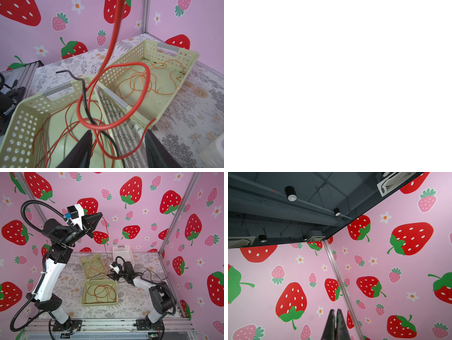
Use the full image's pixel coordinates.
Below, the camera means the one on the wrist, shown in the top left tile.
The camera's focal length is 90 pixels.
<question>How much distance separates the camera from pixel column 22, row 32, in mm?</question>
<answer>The depth is 496 mm.</answer>
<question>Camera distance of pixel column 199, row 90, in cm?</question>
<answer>I'd say 29.0 cm.</answer>
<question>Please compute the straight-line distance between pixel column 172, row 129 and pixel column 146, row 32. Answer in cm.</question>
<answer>My estimate is 63.9 cm.</answer>
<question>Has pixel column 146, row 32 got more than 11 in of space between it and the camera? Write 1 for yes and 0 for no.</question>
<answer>1</answer>
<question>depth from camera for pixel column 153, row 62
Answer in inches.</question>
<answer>Estimated at 16.3 in.</answer>
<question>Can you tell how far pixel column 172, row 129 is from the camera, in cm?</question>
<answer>About 23.6 cm.</answer>
